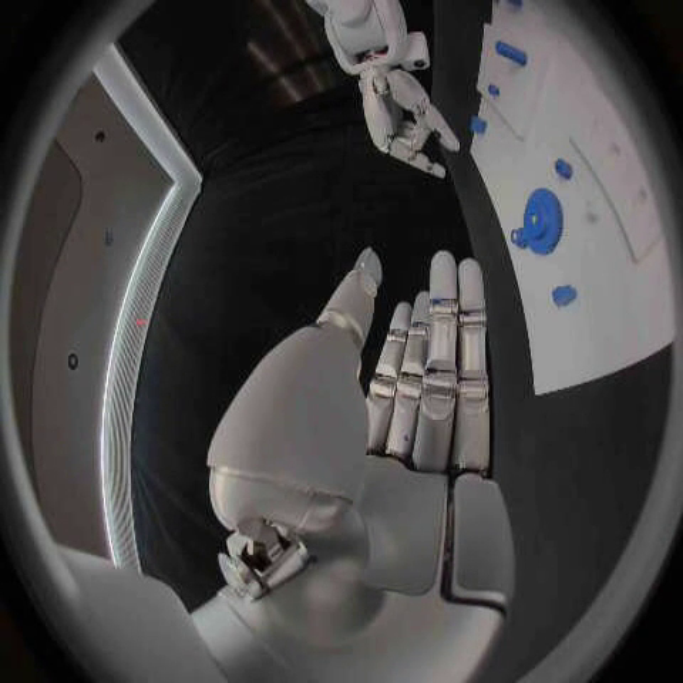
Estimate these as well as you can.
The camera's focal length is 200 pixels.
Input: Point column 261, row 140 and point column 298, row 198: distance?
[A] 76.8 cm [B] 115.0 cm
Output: [A]
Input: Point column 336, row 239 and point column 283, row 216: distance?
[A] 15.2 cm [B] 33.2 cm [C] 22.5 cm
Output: [B]
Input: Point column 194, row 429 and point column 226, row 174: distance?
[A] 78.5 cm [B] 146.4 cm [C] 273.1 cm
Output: [B]
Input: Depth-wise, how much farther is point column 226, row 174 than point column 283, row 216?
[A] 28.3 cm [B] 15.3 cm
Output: [A]
